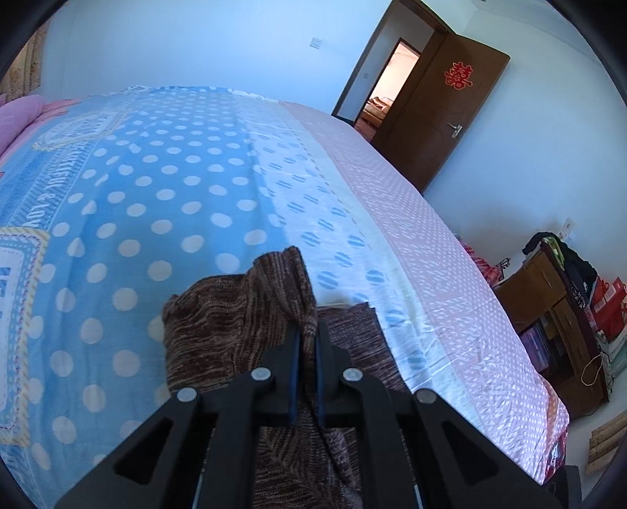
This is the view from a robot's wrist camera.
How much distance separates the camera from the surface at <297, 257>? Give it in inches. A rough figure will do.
approximately 5 inches

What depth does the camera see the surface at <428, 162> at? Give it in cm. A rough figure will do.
approximately 195 centimeters

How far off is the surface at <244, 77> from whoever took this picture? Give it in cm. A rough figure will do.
approximately 139 centimeters

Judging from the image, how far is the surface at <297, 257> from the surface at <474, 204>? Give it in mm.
approximately 2223 millimeters

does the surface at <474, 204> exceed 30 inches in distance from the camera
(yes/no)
yes

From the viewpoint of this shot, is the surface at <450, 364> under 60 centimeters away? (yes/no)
yes

